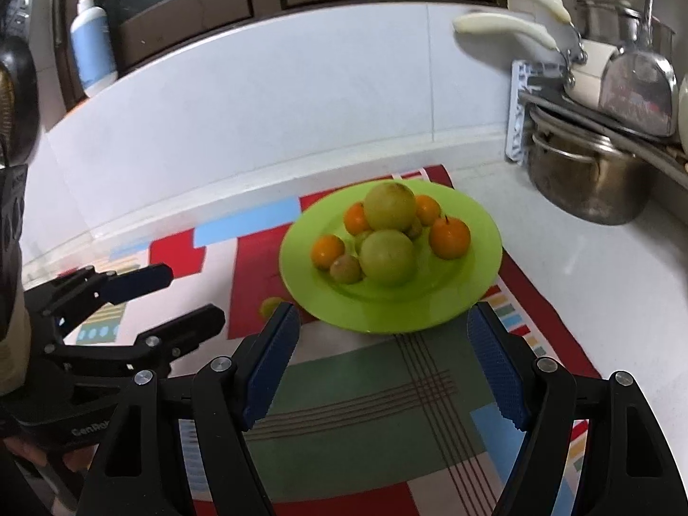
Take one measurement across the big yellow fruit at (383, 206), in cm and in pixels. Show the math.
Real span ≈ 4.8 cm
Edge pixels: (363, 206), (416, 206)
Span in pixels = 416 - 363 = 53 px
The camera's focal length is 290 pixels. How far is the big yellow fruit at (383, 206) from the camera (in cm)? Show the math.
Depth = focal length · real span / span in pixels = 290 · 4.8 / 53 = 26.3 cm
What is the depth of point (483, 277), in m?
0.238
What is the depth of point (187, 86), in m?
0.263
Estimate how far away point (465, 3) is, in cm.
34.7
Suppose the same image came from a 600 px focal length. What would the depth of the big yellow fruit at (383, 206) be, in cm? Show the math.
Depth = focal length · real span / span in pixels = 600 · 4.8 / 53 = 54.3 cm
